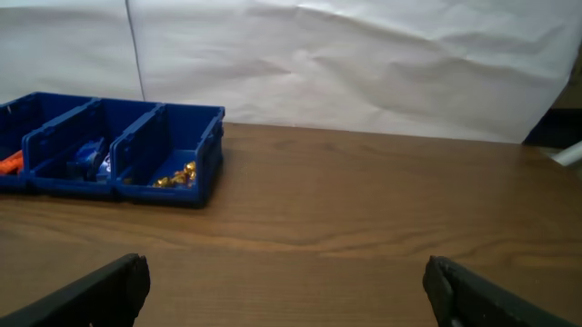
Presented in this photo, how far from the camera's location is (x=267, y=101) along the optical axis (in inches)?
22.51

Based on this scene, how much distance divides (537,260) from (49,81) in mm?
821

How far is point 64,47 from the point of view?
1.733ft

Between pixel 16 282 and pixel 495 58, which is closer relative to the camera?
pixel 16 282

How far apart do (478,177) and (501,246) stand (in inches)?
6.89

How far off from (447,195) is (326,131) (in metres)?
0.262

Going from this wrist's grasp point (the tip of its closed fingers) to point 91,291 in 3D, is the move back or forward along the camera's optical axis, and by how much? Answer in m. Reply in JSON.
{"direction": "back", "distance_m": 0.026}

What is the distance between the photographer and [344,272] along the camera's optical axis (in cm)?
30.5

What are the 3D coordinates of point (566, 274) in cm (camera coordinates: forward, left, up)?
(32.7, -30.6, -12.0)

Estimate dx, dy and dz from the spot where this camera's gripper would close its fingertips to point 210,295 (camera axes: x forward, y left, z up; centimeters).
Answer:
(17.1, 7.2, -8.8)

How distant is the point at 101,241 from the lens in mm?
315

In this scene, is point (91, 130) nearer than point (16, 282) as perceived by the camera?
No

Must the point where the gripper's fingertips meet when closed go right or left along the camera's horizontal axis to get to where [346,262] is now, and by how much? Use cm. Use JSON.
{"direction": "right", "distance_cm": 6.1}

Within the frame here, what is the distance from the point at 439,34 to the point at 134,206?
1.824 ft

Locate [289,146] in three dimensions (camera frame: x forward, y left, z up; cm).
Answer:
(54.1, 0.0, 3.6)

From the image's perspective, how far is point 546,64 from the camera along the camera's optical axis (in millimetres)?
543

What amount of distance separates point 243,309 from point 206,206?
6.03 inches

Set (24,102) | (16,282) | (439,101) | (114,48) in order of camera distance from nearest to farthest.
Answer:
(16,282) → (24,102) → (114,48) → (439,101)

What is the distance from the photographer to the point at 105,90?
56.5 cm

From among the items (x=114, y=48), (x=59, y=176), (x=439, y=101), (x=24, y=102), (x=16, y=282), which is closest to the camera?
(x=16, y=282)

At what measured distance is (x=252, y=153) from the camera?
507 millimetres

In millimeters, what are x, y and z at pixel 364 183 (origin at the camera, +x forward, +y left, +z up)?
(455, -114, -27)

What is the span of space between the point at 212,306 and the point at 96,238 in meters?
0.157

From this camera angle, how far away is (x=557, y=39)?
0.521 metres

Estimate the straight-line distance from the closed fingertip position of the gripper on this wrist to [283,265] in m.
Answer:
0.220

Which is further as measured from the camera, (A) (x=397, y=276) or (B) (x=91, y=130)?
(B) (x=91, y=130)

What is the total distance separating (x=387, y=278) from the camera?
303 millimetres
